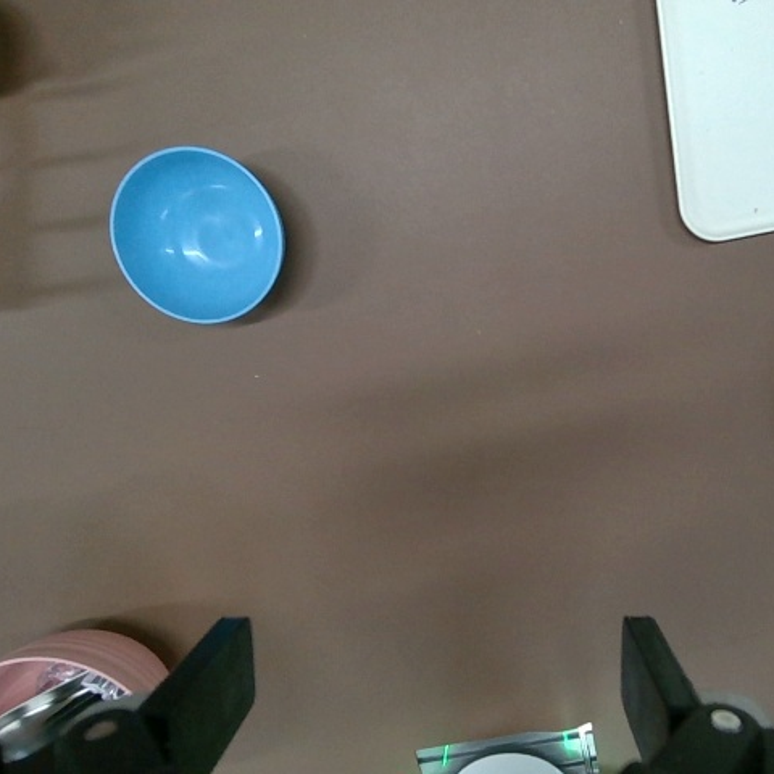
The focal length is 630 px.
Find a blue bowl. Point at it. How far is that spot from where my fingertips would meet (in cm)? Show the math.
Where the fingertips would meet: at (439, 630), depth ≈ 16.4 cm
Blue bowl: at (195, 229), depth ≈ 52.1 cm
Ahead = object depth - fingertip depth = 52.1 - 16.4 = 35.7 cm
Right of the fingertips ≈ -22.7 cm
Down from the fingertips ≈ -20.0 cm
Distance = sqrt(ahead^2 + right^2 + down^2) = sqrt(35.7^2 + (-22.7)^2 + (-20.0)^2) = 46.8 cm
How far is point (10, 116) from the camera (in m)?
0.510
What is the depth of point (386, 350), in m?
0.559
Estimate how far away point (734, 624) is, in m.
0.629
